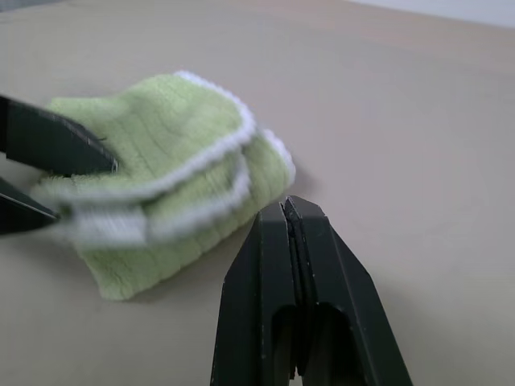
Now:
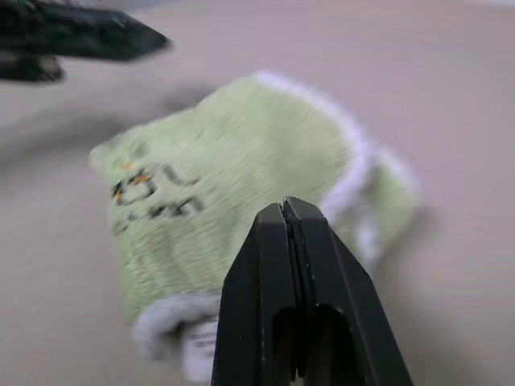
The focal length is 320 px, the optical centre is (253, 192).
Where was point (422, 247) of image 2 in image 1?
hidden
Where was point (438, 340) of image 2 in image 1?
hidden
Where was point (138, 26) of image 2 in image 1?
moved
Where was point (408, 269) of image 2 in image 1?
hidden
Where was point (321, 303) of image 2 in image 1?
on the gripper
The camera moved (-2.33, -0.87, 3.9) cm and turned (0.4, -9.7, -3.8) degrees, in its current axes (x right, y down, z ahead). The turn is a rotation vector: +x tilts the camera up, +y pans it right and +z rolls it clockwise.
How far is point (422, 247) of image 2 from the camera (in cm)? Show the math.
Match in image 1: hidden, so can't triangulate
Estimated depth ≈ 13.6 cm
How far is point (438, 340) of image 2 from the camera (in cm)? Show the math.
Match in image 1: hidden, so can't triangulate
Estimated depth ≈ 11.1 cm
